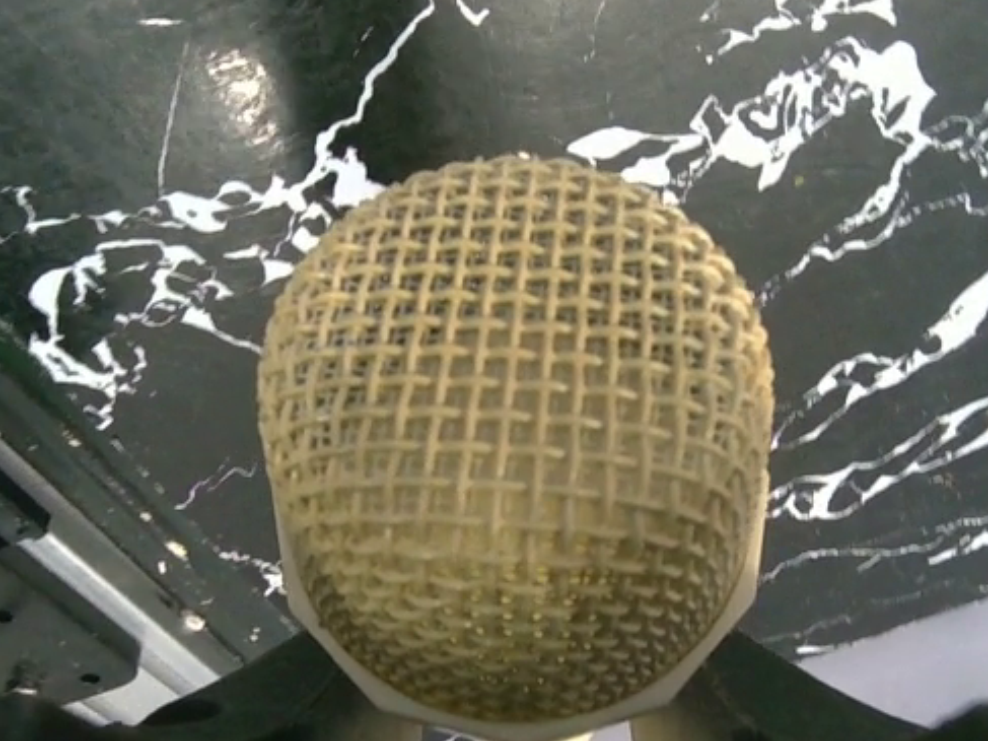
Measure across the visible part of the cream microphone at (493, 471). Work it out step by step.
True size ≈ 5.6 cm
Opposite edges: (334, 657), (702, 229)
Apparent size = sqrt((702 - 334)^2 + (657 - 229)^2) = 564 px
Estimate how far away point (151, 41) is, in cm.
14.4
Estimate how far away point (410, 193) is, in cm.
8.1
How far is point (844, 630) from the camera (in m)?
0.360
